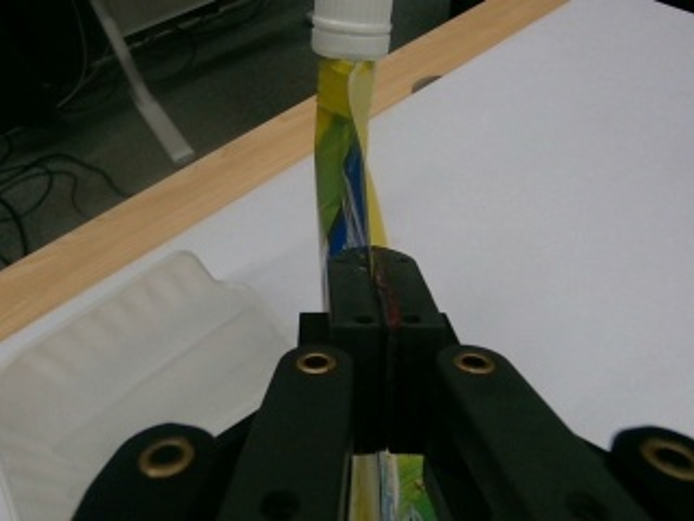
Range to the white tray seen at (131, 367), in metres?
0.272 metres
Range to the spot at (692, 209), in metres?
0.354 metres
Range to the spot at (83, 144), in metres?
1.492 metres
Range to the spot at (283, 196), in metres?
0.395 metres
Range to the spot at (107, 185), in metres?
1.370 metres
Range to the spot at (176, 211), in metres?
0.422 metres
